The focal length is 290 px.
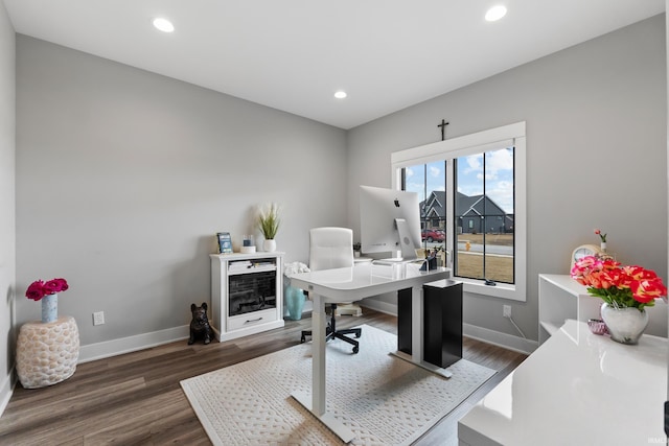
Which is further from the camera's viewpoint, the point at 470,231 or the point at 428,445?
the point at 470,231

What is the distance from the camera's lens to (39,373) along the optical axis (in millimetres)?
2125

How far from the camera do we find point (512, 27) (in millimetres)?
2266

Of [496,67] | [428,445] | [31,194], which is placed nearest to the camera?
[428,445]

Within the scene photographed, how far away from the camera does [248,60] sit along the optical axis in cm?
274

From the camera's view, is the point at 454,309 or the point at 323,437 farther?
the point at 454,309

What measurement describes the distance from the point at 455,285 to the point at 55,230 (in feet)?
11.3

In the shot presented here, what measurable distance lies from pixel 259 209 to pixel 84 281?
1.80 m

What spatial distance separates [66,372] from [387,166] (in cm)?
383

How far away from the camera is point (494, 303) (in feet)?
9.77

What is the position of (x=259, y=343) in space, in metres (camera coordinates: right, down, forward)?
(-0.76, 1.22, 2.98)

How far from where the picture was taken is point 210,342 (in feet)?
9.84

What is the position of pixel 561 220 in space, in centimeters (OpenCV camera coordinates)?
(198, -2, 256)

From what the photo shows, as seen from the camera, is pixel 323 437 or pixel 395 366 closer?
pixel 323 437

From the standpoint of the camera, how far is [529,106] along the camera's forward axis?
275 cm

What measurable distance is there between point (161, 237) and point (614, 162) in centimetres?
406

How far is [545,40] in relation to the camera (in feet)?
7.93

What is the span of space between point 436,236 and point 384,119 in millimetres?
1784

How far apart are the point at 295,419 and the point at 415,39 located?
2928 mm

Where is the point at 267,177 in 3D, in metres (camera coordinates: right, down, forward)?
(-0.86, -0.59, 3.78)

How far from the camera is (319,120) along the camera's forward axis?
429cm

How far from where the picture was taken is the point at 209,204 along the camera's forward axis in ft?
10.8

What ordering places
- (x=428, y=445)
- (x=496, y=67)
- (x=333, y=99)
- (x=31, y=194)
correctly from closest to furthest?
1. (x=428, y=445)
2. (x=31, y=194)
3. (x=496, y=67)
4. (x=333, y=99)
